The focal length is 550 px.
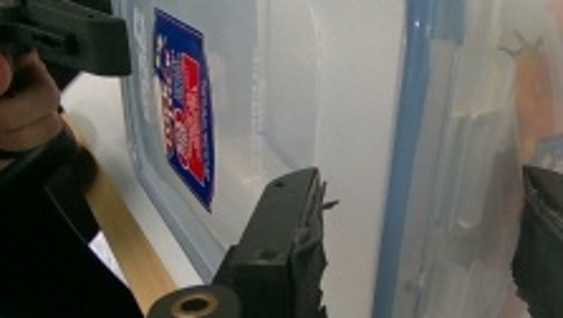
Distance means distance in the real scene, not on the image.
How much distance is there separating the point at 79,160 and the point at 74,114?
0.184 ft

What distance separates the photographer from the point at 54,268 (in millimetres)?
489

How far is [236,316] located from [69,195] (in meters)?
0.427

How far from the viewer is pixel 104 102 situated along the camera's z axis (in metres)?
0.459

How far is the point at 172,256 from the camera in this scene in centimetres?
29.9

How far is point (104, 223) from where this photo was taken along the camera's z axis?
1.262 feet

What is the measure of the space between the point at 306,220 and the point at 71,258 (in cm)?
45.5

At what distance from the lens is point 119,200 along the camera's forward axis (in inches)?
14.99

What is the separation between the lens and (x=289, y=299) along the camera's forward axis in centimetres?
7.0

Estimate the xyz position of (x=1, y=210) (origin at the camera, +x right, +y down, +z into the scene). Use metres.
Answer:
(-0.199, 0.038, 0.432)

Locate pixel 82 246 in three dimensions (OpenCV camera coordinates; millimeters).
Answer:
(-167, 75, 500)

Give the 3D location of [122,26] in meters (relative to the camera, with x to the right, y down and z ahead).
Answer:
(-0.060, -0.051, 0.227)

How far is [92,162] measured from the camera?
42.7cm

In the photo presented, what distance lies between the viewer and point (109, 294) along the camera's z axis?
0.520 meters

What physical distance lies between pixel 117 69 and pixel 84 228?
28.6cm

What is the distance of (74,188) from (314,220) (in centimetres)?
39.7

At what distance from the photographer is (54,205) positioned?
473 mm
